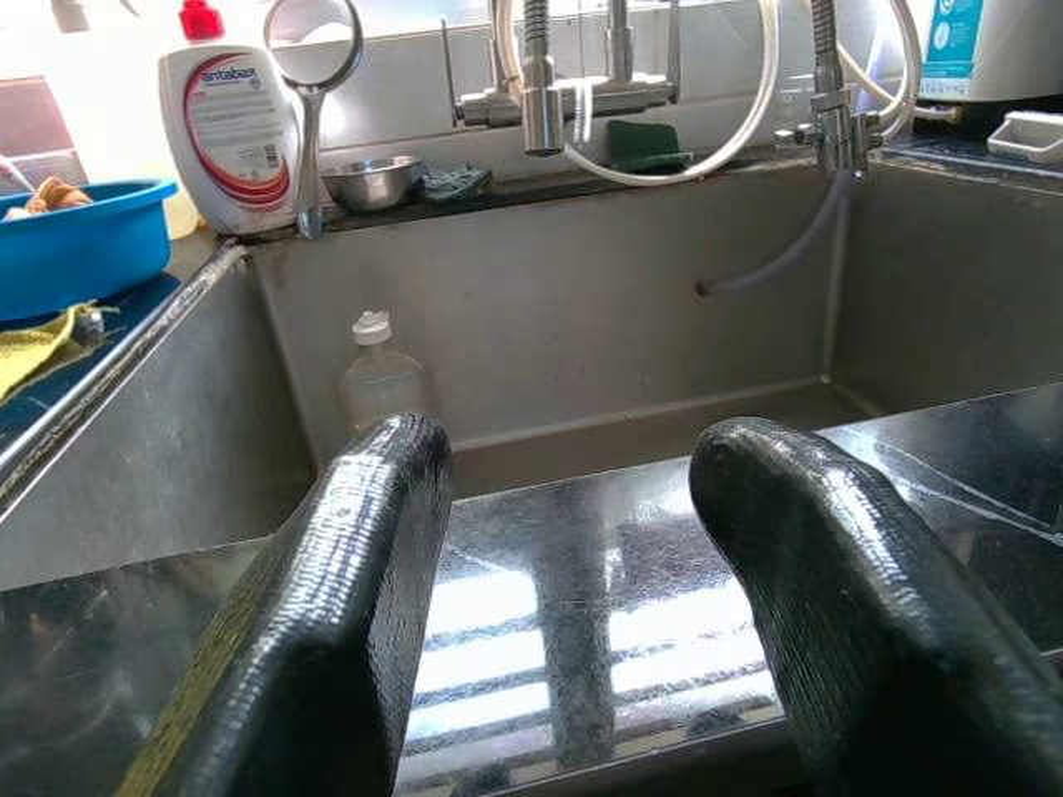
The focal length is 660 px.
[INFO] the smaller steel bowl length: 3 in
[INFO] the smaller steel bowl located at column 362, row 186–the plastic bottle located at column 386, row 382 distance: 6 in
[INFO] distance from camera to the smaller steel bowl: 21 in
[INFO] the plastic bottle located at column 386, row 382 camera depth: 21 in
